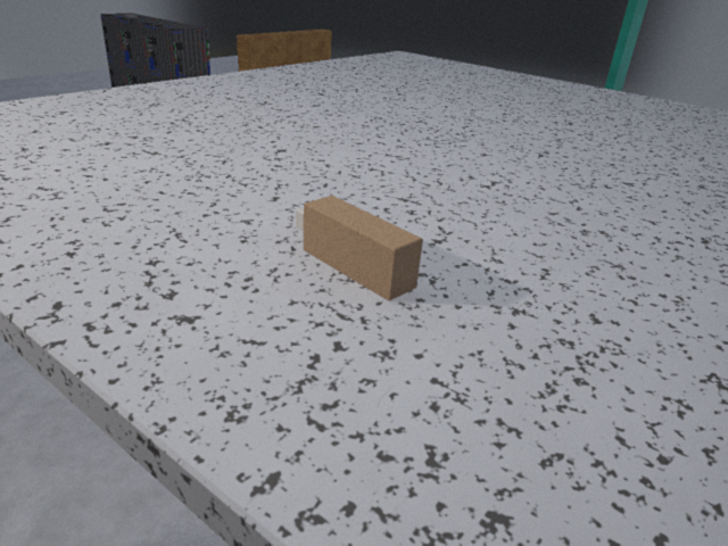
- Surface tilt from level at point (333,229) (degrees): 90
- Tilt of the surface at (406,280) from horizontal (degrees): 90
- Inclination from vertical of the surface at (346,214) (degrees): 90
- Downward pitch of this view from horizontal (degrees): 30
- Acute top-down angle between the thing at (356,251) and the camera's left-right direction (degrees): 46
